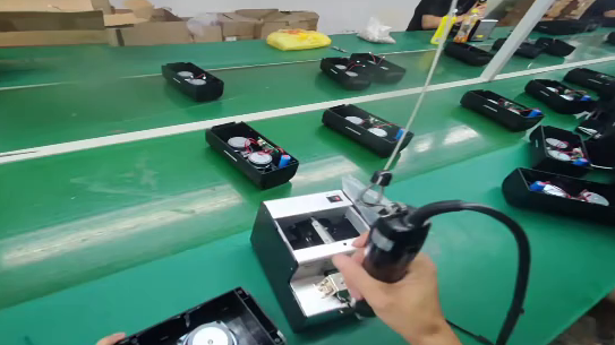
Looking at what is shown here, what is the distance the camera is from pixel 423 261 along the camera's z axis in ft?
1.11

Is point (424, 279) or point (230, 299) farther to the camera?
point (230, 299)

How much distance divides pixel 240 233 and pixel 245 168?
0.17 meters

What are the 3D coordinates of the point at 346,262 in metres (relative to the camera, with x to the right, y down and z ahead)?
(0.033, 0.110, 0.341)

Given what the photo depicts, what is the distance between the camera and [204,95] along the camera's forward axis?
0.98 m

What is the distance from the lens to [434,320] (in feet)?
1.08

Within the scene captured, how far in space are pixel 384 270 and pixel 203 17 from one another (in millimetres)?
3267

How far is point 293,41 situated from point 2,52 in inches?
41.03

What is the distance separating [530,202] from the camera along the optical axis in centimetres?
79.1

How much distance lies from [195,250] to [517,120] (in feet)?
3.55

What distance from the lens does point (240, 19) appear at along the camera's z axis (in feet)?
9.96

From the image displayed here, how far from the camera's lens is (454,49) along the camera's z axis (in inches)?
71.70

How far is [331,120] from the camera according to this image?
3.108 feet

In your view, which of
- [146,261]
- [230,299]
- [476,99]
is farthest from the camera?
[476,99]

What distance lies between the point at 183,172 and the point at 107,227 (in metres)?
0.21

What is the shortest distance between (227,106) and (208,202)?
1.593 feet

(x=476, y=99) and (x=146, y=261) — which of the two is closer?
(x=146, y=261)

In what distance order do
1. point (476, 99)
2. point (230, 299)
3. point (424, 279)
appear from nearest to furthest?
point (424, 279)
point (230, 299)
point (476, 99)

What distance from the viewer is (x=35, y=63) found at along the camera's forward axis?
95.2cm

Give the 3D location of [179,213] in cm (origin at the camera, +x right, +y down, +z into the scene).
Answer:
(-23.6, 10.0, 62.3)

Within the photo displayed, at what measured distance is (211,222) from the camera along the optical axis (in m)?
0.62

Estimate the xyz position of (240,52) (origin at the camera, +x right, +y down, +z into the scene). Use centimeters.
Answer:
(-27.3, -63.3, 136.1)
